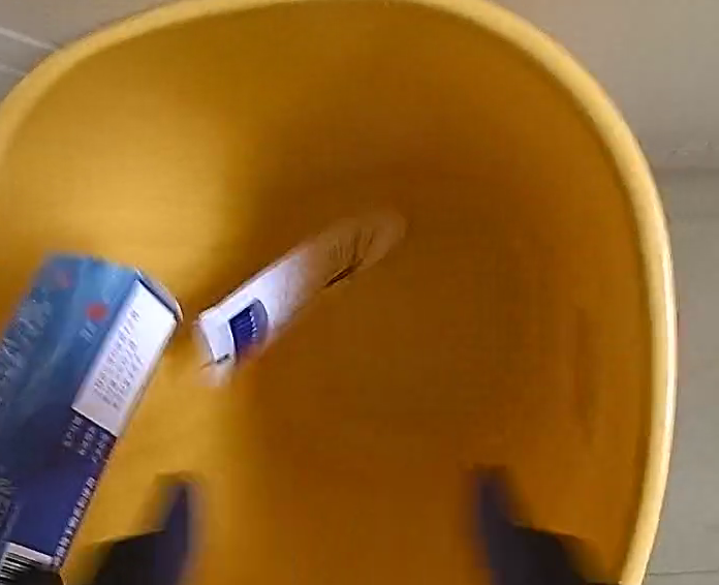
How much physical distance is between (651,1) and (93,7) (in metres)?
0.162

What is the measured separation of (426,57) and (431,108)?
0.049m

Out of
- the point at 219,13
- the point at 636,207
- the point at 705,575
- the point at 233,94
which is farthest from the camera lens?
the point at 705,575

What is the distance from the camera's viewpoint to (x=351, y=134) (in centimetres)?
27.4

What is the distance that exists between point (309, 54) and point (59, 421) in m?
0.126

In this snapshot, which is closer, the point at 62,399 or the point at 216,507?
the point at 62,399

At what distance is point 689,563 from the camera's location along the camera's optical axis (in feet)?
1.863

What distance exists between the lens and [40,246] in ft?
0.705

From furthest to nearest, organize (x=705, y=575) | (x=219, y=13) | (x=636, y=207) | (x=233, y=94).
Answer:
(x=705, y=575) > (x=233, y=94) > (x=219, y=13) > (x=636, y=207)

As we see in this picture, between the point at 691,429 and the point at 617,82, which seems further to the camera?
the point at 691,429

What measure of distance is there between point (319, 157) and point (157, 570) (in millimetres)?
244

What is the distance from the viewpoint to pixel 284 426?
13.71 inches

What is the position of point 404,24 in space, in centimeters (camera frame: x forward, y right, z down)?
(15.2, 1.2, -6.9)

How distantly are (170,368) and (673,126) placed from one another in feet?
1.039

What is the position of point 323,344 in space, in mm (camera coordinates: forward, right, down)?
(350, -20, 29)

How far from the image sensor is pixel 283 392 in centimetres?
35.5

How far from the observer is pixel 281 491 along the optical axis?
0.316 meters

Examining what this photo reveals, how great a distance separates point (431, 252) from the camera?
33.3cm

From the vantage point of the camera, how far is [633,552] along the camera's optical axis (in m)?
0.126

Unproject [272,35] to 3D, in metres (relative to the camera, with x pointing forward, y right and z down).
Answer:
(0.169, -0.024, -0.073)

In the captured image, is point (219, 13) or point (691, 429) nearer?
point (219, 13)

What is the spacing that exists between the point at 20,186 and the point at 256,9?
0.107m

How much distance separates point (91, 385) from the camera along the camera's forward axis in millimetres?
149
